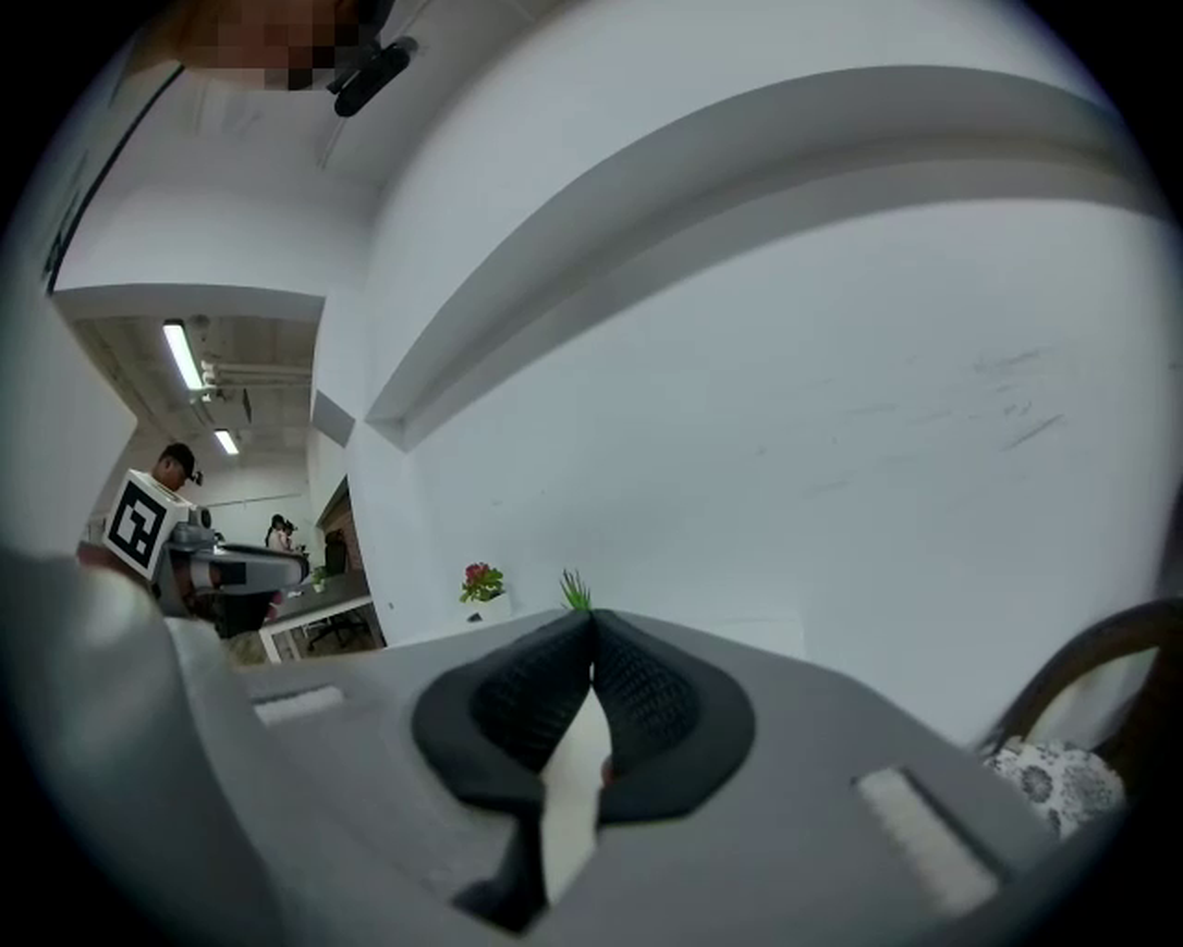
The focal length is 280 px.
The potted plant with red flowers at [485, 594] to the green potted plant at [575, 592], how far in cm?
25.7
